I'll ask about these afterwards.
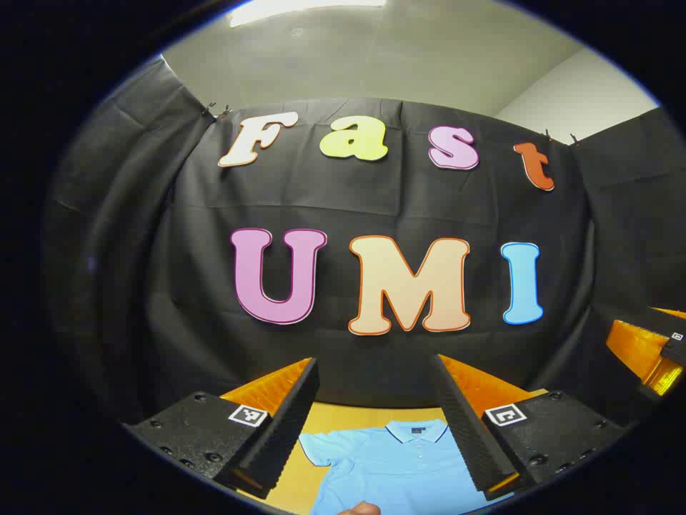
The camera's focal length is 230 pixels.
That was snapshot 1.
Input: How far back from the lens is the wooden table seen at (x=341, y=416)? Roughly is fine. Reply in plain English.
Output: Looks like 20 in.
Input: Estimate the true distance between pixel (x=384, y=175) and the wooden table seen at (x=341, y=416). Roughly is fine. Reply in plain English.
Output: Approximately 33 in.
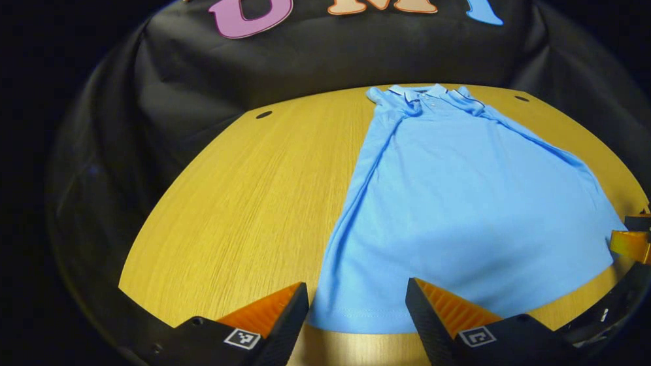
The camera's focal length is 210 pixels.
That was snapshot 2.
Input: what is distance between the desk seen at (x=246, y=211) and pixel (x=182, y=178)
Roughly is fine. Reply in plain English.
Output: It's about 12 in.
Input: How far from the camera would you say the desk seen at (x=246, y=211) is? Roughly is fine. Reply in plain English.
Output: Somewhere near 10 in.
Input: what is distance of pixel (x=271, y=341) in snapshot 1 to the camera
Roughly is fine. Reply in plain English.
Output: It's roughly 24 in from the lens.
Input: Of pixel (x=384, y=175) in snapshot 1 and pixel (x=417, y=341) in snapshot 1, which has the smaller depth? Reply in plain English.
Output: Looks like pixel (x=417, y=341) in snapshot 1.
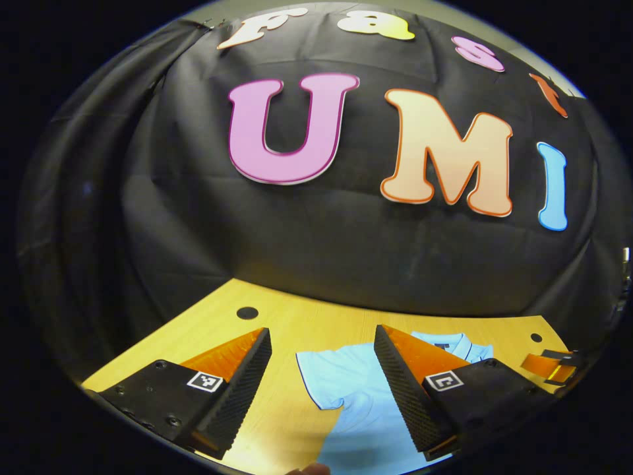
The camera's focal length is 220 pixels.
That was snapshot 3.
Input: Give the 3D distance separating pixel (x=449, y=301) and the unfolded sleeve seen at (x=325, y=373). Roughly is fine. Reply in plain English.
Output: roughly 15 in
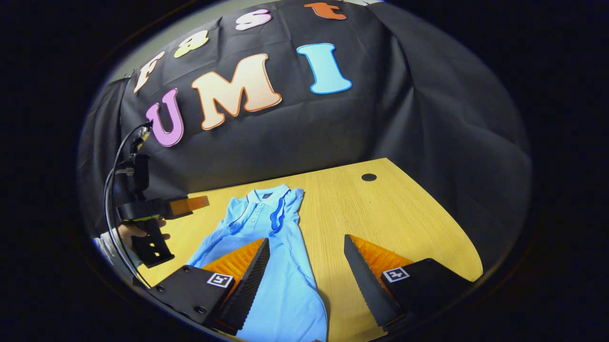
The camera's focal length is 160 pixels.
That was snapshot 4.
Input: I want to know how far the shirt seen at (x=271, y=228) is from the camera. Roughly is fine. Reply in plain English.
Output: Estimated at 14 in.
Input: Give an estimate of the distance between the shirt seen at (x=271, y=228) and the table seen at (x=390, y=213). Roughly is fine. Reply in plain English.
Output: Approximately 12 in.
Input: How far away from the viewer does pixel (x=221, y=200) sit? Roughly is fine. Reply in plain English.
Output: That's 22 in.
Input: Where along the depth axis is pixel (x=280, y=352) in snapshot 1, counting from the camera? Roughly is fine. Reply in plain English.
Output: Estimated at 24 in.
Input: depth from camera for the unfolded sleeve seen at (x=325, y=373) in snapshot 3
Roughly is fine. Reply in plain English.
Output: About 12 in from the camera.
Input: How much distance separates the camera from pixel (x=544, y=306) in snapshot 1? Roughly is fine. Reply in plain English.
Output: I'd estimate 19 in.
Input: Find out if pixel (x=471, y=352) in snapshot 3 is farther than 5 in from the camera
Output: yes
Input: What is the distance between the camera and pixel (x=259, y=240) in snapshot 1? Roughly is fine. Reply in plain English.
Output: 25 in or so.
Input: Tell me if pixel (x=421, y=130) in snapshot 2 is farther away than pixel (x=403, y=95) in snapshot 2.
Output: no
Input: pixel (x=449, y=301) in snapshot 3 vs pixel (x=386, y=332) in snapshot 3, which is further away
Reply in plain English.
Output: Pixel (x=449, y=301) in snapshot 3 is deeper.
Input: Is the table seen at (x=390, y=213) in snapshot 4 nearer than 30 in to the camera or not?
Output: yes
